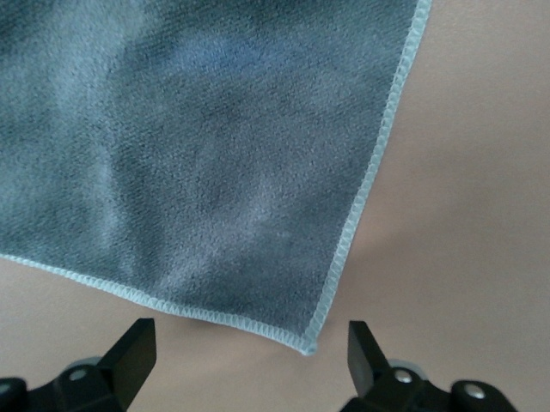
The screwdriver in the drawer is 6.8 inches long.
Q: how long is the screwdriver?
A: 6.8 inches
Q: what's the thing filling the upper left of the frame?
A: a blue-grey cloth
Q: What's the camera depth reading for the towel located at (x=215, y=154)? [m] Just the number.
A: 0.15
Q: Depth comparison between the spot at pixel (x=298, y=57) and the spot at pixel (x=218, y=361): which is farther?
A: spot at pixel (x=218, y=361)
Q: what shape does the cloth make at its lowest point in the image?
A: a pointed corner
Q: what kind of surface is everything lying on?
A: It's a plain, smooth-looking beige surface.
